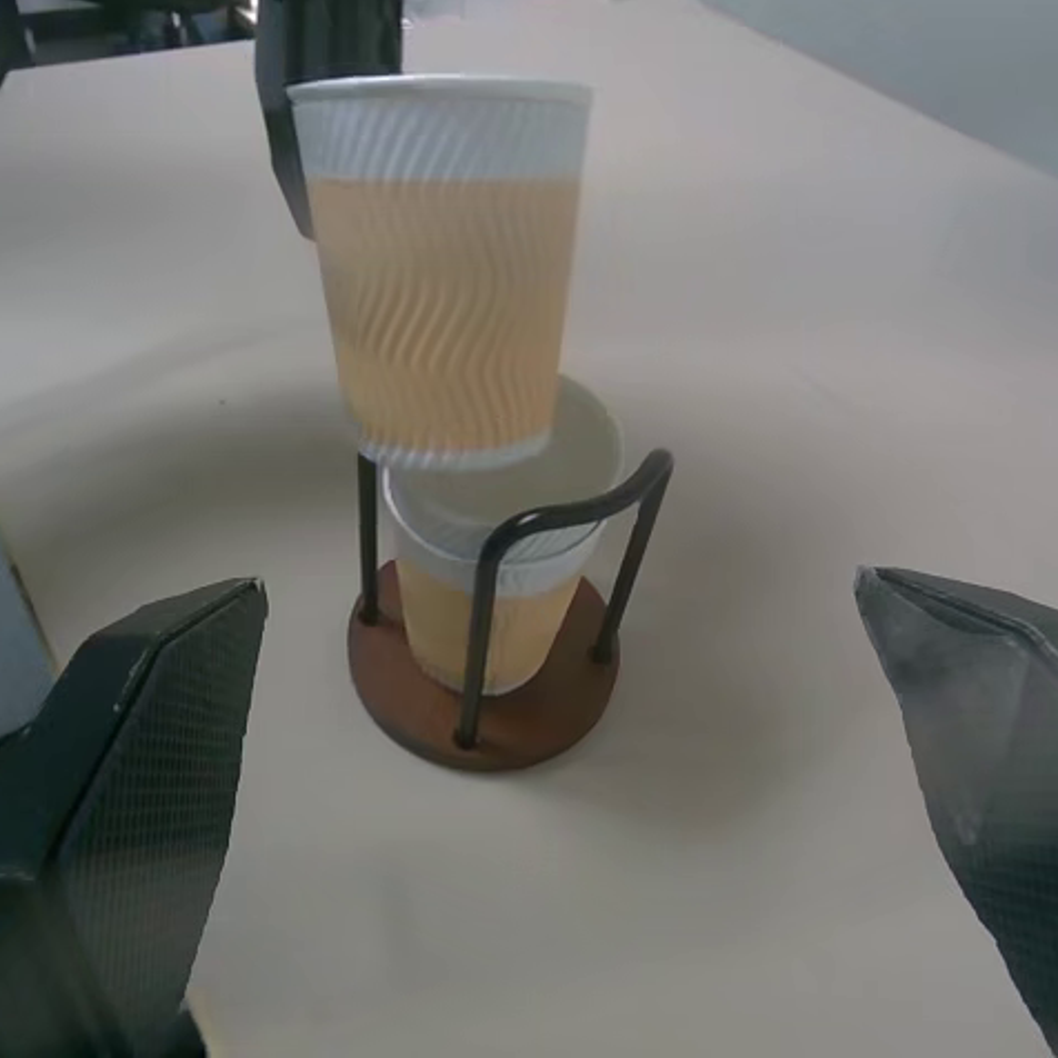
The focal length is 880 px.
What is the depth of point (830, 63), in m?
0.826
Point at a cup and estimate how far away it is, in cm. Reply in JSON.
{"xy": [443, 178], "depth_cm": 17.9}
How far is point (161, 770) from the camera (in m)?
0.071
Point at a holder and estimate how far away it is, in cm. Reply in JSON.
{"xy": [547, 714], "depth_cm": 31.0}
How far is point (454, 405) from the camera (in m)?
0.209
